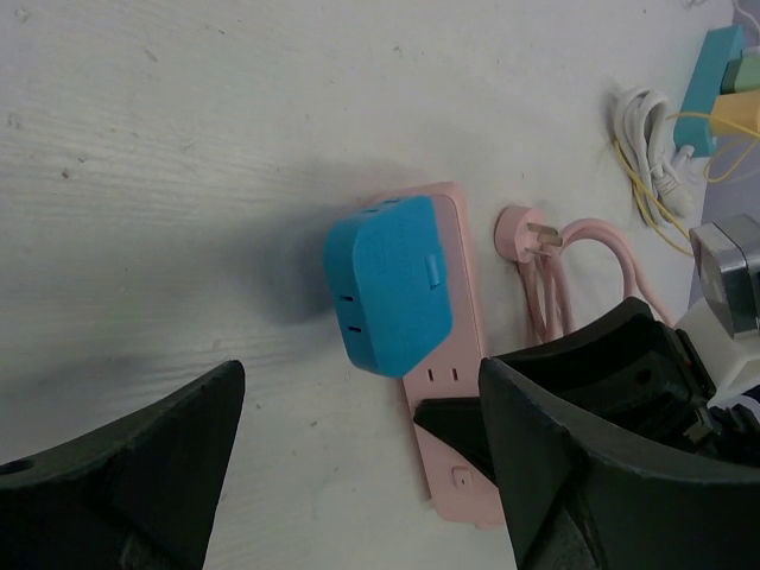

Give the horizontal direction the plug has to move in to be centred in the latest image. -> Left.
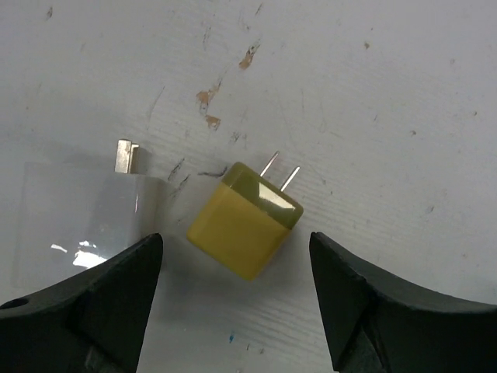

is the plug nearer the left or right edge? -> Left.
